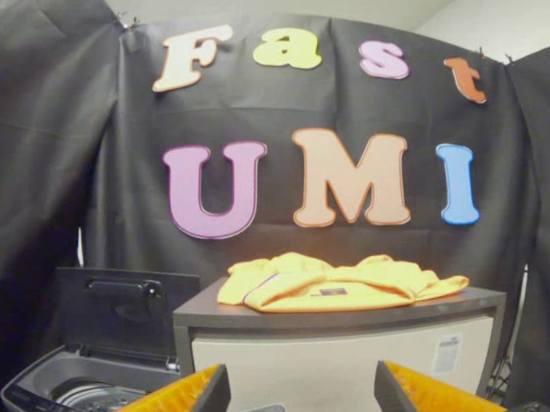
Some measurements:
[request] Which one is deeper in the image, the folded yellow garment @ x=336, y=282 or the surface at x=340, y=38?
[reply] surface at x=340, y=38
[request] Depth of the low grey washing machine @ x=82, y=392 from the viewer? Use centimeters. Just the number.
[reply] 43.4
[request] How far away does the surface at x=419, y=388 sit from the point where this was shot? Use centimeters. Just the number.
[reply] 9.1
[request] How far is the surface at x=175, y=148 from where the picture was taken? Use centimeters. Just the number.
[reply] 84.1
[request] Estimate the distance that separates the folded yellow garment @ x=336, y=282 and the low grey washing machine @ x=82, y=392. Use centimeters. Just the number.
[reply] 64.9
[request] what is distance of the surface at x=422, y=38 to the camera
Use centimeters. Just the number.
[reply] 93.3
